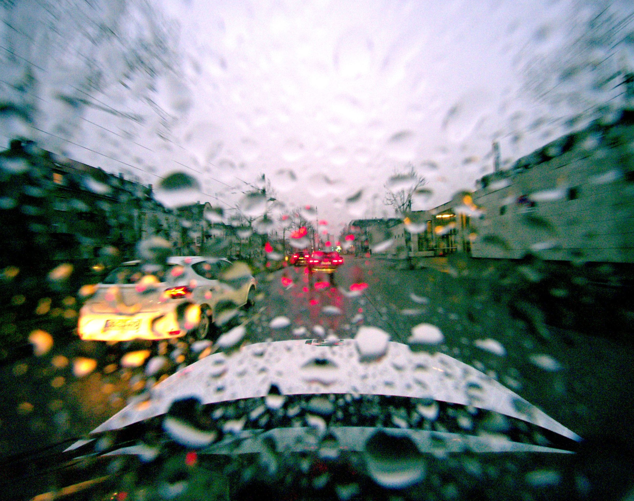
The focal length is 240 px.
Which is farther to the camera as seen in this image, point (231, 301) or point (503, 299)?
point (503, 299)

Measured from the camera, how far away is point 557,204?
41.1ft

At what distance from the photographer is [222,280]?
16.2 ft

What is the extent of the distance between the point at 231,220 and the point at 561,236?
44.1 metres

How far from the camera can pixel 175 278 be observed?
3.62 m

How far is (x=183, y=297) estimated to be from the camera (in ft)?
11.6

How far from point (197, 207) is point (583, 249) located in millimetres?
35438

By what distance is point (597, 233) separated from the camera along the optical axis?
35.1ft

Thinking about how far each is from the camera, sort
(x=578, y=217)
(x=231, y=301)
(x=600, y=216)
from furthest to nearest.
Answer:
(x=578, y=217), (x=600, y=216), (x=231, y=301)

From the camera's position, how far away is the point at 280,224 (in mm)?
31117

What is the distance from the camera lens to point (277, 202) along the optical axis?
19118mm

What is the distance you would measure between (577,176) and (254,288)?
615 inches

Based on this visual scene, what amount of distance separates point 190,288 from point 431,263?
18115mm

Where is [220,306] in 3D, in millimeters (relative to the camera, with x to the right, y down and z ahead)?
(-2008, 1138, 4747)

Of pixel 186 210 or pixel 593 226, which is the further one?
pixel 186 210

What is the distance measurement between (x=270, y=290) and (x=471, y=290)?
7.15 meters

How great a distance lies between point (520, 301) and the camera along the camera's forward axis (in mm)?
5372

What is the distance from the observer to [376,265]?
835 inches

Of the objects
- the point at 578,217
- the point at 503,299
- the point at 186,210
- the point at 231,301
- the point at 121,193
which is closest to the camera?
the point at 231,301

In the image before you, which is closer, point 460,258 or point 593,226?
point 593,226

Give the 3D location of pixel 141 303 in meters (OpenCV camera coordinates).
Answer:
(-2.42, 0.73, 3.19)

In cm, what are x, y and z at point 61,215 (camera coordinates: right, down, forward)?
(-3679, -467, 3353)

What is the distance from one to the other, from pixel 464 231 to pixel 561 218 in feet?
32.2
